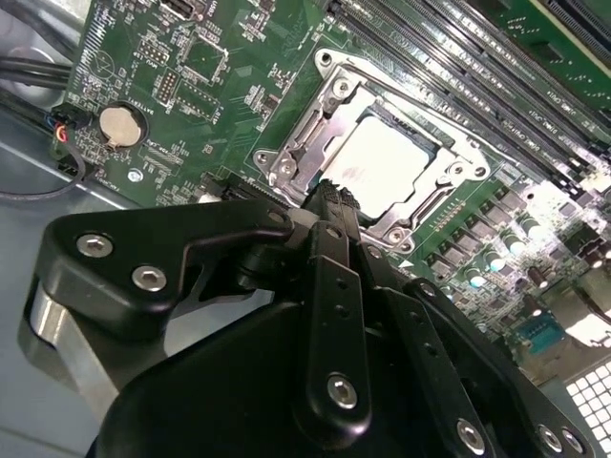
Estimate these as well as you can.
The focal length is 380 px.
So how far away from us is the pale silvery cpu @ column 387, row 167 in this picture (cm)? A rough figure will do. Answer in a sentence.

In camera coordinates, the pale silvery cpu @ column 387, row 167 has a depth of 18 cm.

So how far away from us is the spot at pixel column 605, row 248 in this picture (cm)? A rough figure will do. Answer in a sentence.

In camera coordinates, the spot at pixel column 605, row 248 has a depth of 20 cm.

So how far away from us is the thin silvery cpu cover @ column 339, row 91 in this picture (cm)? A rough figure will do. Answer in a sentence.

In camera coordinates, the thin silvery cpu cover @ column 339, row 91 has a depth of 17 cm.

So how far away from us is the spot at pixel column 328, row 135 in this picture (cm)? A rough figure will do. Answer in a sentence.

In camera coordinates, the spot at pixel column 328, row 135 has a depth of 18 cm.

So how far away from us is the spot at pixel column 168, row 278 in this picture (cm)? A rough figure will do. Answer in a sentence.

In camera coordinates, the spot at pixel column 168, row 278 has a depth of 7 cm.

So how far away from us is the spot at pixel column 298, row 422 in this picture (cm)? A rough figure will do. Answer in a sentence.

In camera coordinates, the spot at pixel column 298, row 422 has a depth of 6 cm.

